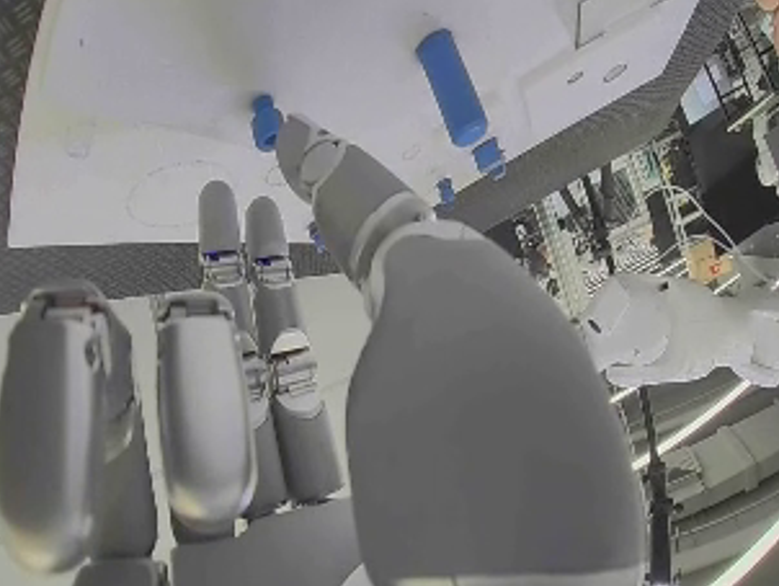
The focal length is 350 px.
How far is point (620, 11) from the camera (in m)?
0.124
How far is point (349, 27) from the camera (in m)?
0.120
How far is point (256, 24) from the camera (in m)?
0.104
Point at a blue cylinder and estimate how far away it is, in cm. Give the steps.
Pixel: (465, 122)
Edge pixels: (429, 34), (474, 141)
Size in the image = √((474 - 429)² + (141 - 34)²) = 116 px
Actual size ≈ 4.3 cm
Distance = focal length × actual size / size in the image = 350 × 4.3 / 116 = 13.0 cm
